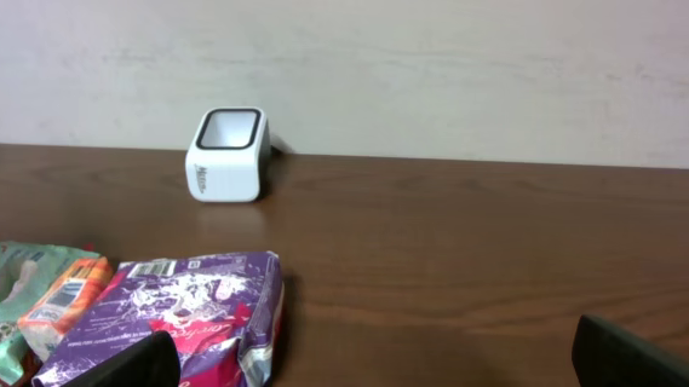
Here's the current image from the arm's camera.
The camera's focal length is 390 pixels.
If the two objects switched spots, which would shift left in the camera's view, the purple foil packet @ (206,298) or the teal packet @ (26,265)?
The purple foil packet.
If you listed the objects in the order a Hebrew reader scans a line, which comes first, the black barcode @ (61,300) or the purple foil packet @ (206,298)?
The purple foil packet.
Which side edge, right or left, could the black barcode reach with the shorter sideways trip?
Left.
